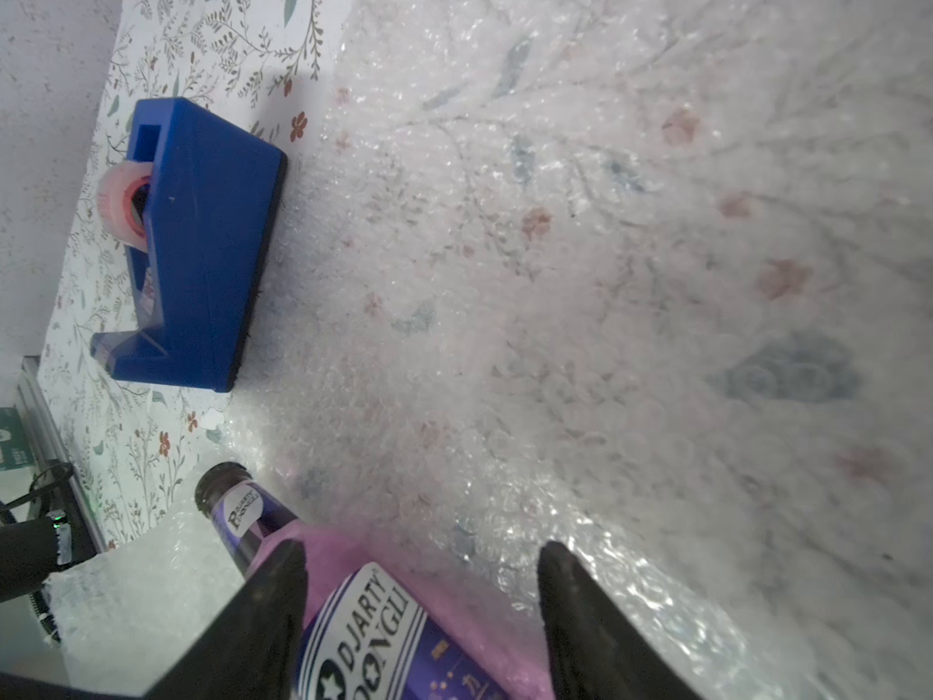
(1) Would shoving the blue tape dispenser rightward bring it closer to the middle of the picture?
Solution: yes
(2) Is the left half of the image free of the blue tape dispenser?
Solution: no
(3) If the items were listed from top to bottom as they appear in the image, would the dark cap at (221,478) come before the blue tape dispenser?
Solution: no
